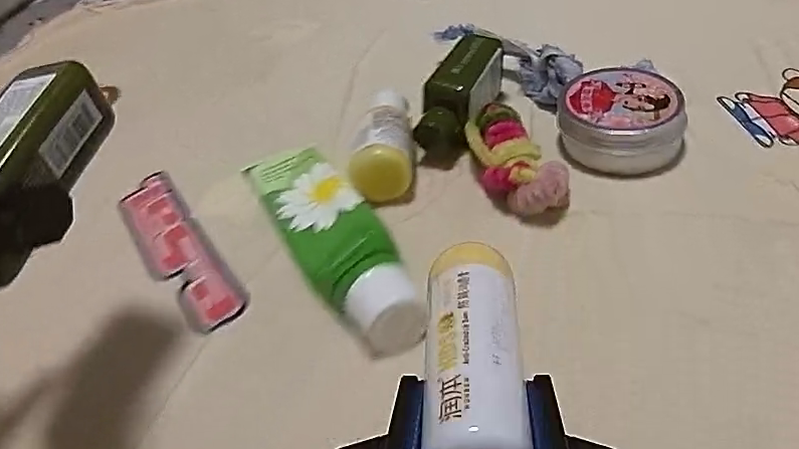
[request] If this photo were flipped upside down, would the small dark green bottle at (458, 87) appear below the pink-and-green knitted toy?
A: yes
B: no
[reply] A: yes
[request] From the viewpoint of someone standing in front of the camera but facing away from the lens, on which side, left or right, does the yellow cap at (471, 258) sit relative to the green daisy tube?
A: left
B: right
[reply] B: right
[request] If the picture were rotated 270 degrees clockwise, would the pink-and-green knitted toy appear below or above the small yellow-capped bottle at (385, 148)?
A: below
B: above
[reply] B: above
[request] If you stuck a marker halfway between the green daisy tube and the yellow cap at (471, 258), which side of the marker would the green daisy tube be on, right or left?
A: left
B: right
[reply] A: left
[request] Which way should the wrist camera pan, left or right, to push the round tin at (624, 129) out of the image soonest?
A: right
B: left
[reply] B: left
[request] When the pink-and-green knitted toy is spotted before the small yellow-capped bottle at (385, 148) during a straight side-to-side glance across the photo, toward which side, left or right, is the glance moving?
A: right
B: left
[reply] B: left
